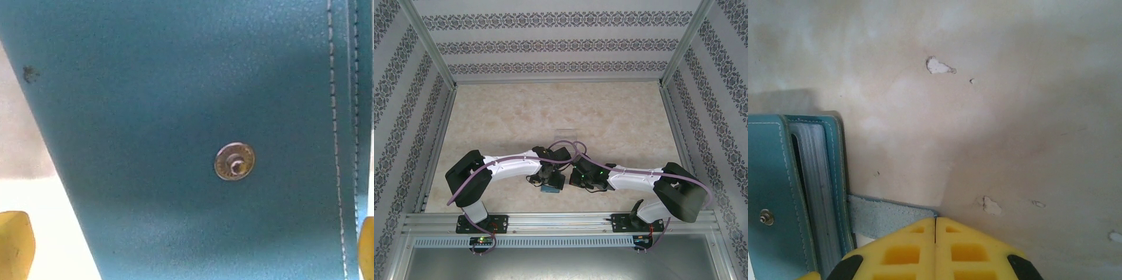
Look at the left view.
In the camera's picture, would you move the gripper up or down to point at the card holder seen at (x=181, y=104)? Up
Determine whether the metal snap stud seen at (x=234, y=161) is within 5.2 centimetres of the end-effector fingertips. Yes
Tell me how far into the scene the card holder seen at (x=181, y=104) sits, measured from the camera. 7.5 centimetres
For the card holder seen at (x=181, y=104), what's the left/right correction for the gripper? Left by 0.3 centimetres
